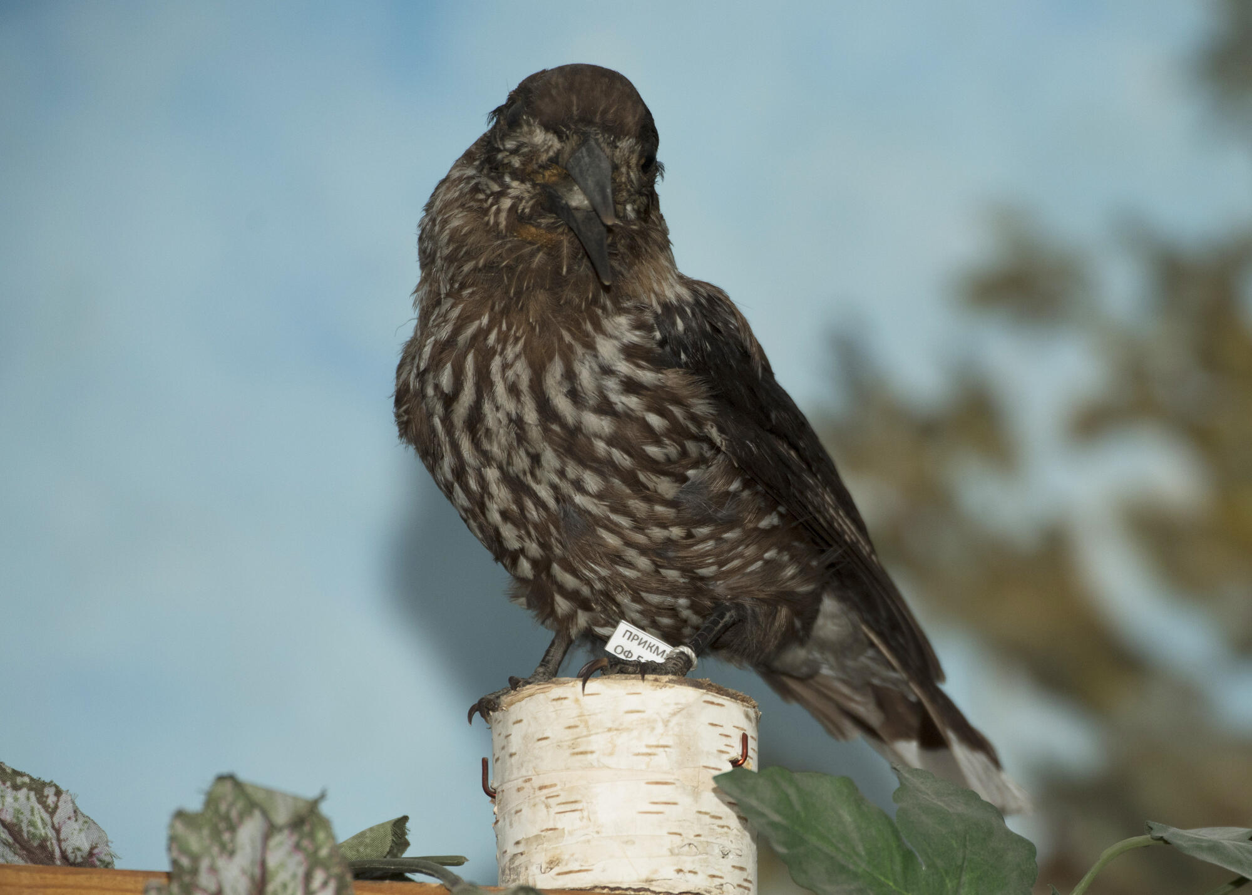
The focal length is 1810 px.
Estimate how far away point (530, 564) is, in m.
0.559
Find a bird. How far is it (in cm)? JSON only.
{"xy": [645, 435], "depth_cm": 54.5}
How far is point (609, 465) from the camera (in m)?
0.541
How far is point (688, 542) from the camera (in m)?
0.557
